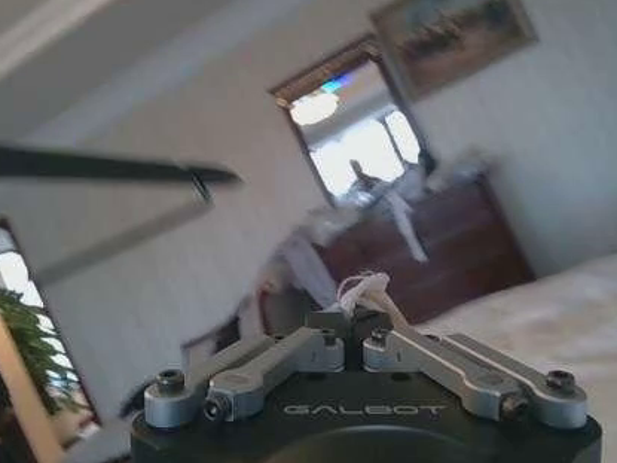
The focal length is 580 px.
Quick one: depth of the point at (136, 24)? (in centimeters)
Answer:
I'd say 333 centimeters.
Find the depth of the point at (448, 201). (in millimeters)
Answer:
About 3103 millimeters from the camera.
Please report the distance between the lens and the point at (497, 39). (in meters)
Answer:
Somewhere near 3.35 meters.
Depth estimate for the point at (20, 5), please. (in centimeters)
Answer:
Around 283 centimeters.
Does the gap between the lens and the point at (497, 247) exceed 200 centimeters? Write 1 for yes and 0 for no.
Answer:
1
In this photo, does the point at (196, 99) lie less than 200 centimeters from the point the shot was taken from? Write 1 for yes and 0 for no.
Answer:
0
